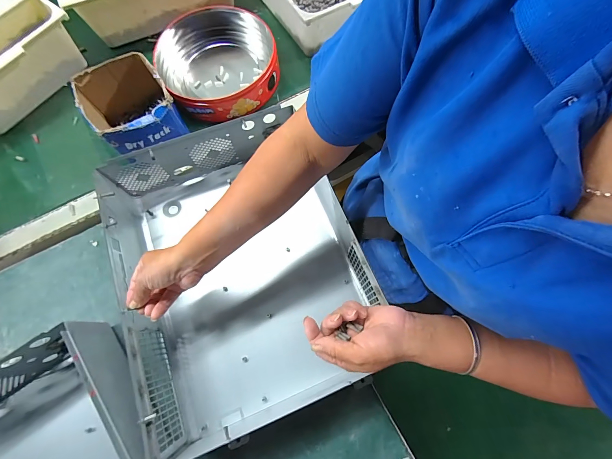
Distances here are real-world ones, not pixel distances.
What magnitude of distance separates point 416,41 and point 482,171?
9.7 cm

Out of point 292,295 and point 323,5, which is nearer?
point 292,295

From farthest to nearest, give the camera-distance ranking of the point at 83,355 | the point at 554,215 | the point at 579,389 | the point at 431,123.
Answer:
the point at 83,355, the point at 579,389, the point at 431,123, the point at 554,215

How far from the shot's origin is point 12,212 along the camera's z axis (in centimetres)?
57.6

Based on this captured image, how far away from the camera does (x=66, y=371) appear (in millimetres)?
481

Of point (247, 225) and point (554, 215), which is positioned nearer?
point (554, 215)

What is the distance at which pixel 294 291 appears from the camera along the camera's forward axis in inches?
19.57

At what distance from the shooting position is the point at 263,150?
1.075 feet

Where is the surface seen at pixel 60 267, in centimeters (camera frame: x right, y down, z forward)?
(-42.9, 6.7, 54.0)

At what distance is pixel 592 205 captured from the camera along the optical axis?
0.540 ft

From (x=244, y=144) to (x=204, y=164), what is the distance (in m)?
0.083

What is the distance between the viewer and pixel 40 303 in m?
0.522

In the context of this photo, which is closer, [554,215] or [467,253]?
[554,215]

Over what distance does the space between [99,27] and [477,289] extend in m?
0.840

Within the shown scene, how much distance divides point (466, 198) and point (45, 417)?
0.637m

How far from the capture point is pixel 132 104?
61.5 centimetres

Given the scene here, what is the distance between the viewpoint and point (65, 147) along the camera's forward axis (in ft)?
2.010

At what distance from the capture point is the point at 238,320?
1.597 ft

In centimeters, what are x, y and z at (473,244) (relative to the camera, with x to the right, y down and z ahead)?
(12.9, 1.1, 22.3)

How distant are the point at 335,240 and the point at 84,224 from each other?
45.7cm

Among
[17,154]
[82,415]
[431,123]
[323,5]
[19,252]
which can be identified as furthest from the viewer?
[323,5]

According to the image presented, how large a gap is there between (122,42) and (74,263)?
50.2 centimetres

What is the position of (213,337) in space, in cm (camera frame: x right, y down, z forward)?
(-14.6, 17.1, 48.0)
